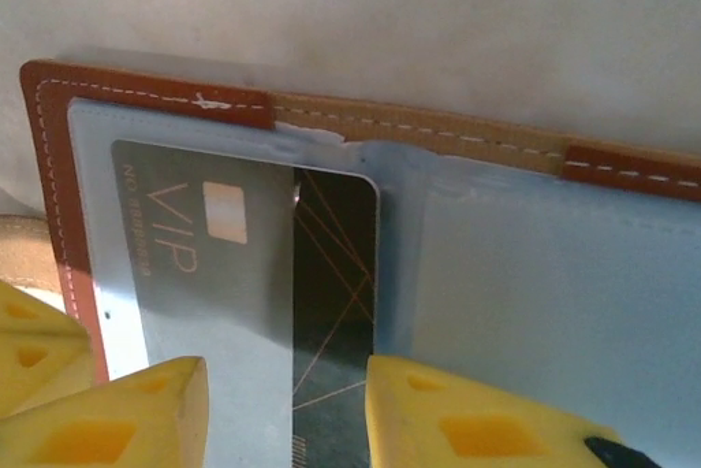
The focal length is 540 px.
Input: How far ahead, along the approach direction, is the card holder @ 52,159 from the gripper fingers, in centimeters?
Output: Only counting the approach direction, the card holder @ 52,159 is forward of the fingertip plane by 4 cm.
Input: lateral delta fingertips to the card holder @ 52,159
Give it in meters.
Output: I need to move sideways to line up with the card holder @ 52,159, and the move is 0.05 m to the left.
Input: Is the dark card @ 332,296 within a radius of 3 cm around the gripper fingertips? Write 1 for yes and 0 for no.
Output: 1
